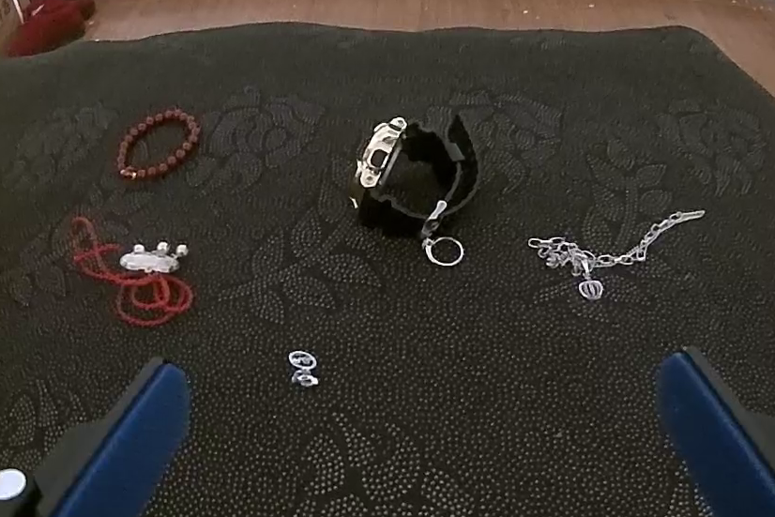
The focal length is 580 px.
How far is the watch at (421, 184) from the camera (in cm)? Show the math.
Actual span ≈ 6.7 cm
Opposite edges: (356, 172), (472, 194)
Apparent span = √((472 - 356)² + (194 - 172)²) = 118 px
Depth = focal length · actual span / apparent span = 580 · 6.7 / 118 = 32.9 cm
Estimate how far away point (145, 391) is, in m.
0.091
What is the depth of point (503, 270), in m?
0.306
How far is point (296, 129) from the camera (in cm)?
38.4
